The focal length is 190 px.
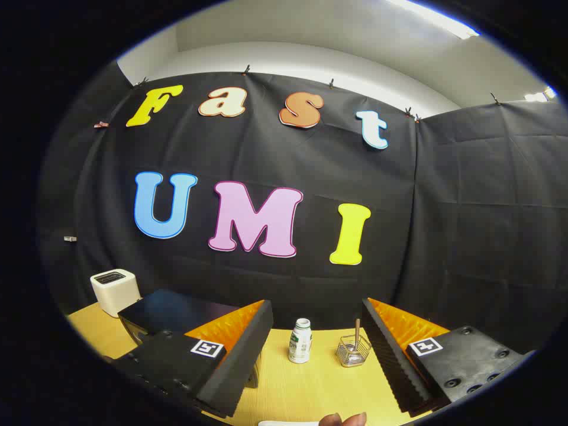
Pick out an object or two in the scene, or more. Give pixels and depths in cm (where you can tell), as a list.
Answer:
- wire basket (353,350)
- small white bottle (300,341): 39.8 cm
- white toaster (115,290)
- toaster oven (173,313)

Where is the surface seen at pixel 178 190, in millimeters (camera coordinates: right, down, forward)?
(-456, -113, 737)

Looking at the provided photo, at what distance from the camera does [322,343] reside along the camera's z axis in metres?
0.54

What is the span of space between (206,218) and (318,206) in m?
0.47

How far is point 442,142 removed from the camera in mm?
727

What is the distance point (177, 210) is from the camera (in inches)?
28.86

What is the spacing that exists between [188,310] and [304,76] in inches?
58.87

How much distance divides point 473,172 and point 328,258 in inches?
33.32

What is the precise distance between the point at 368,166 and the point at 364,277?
61.0 centimetres

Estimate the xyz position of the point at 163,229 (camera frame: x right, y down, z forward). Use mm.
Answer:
(-527, 74, 719)

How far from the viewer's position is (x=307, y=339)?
0.40 m

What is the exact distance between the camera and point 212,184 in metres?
0.75

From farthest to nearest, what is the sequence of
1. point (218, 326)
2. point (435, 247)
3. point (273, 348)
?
point (435, 247) > point (273, 348) > point (218, 326)

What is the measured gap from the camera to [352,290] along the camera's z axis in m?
0.78

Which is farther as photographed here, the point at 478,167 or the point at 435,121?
the point at 435,121

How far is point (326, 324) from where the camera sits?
29.60 inches

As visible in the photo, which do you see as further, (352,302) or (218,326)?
(352,302)

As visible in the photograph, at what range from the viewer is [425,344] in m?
0.05
